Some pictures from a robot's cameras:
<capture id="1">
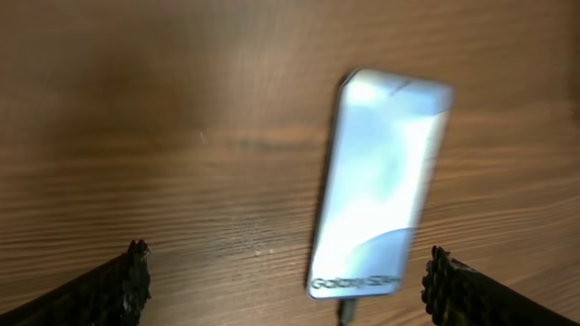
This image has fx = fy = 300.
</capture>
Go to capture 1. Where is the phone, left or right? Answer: right
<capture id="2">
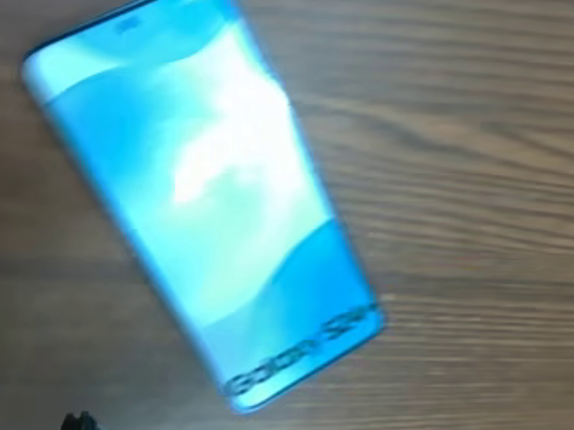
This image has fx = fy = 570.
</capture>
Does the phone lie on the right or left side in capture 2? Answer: left
